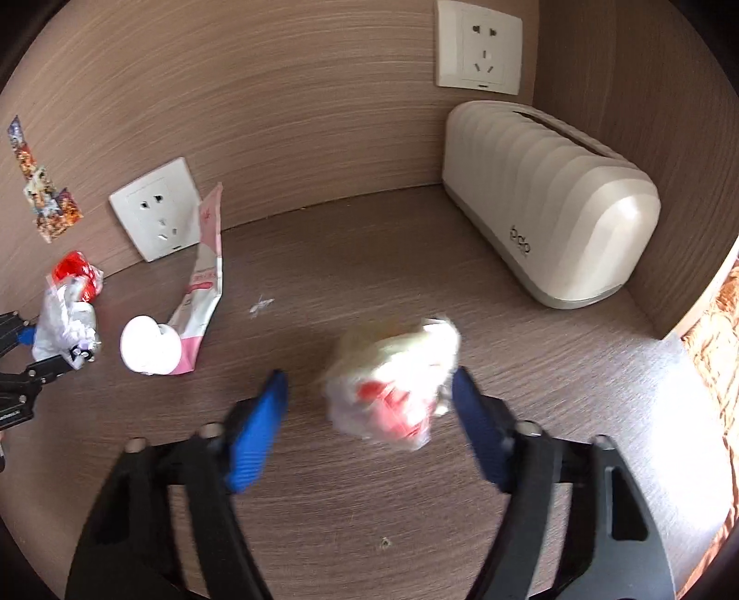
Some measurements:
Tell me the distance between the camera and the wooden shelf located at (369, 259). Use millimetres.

192

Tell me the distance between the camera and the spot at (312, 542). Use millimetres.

87

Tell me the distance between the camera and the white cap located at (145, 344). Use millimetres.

110

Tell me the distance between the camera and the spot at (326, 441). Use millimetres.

118

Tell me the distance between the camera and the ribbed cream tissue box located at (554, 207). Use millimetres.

117

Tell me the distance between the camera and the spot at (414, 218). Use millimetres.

219

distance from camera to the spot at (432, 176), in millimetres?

243

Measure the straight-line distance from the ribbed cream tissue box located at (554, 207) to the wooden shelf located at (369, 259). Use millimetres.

122

